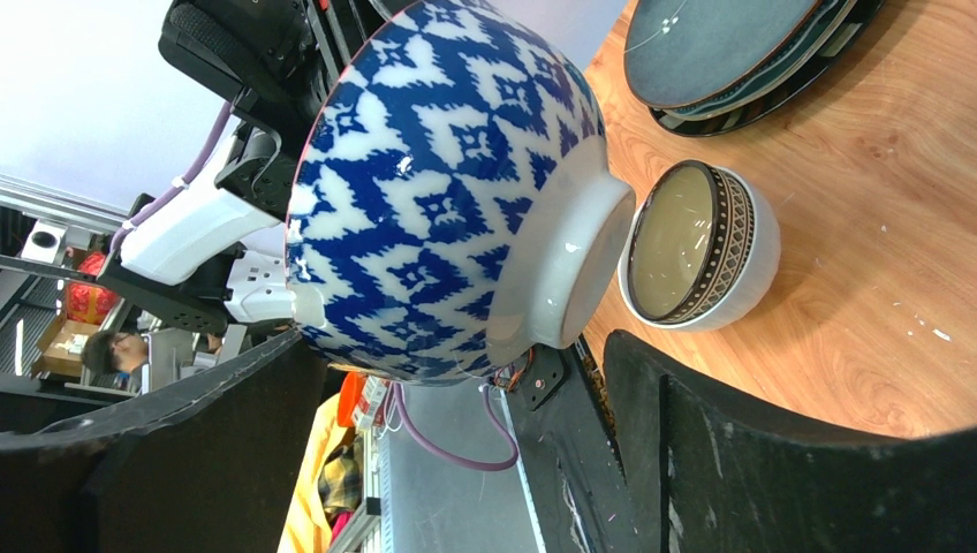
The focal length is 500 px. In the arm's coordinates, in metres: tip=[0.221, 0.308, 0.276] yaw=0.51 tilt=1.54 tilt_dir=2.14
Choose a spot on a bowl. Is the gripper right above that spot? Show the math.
Bowl: at (701, 258)
Where the gripper would land: (884, 462)
Offset right in the image ≈ -0.017 m
Offset up in the image ≈ 0.114 m
Image right, in the arm's axes = (cos(yaw), sin(yaw)) = (cos(0.51), sin(0.51)) = (0.873, 0.488)
Image up, in the arm's axes = (-sin(yaw), cos(yaw)) = (-0.488, 0.873)
Move = offset right · image right + offset up · image up = -0.017 · (0.873, 0.488) + 0.114 · (-0.488, 0.873) = (-0.070, 0.091) m
Goal = tip + move = (0.221, 0.308) + (-0.070, 0.091) = (0.151, 0.399) m
Distance to move = √((-0.070)² + 0.091²) = 0.115 m
Lined up (within 0.02 m)? 0.115 ≥ 0.02, so no
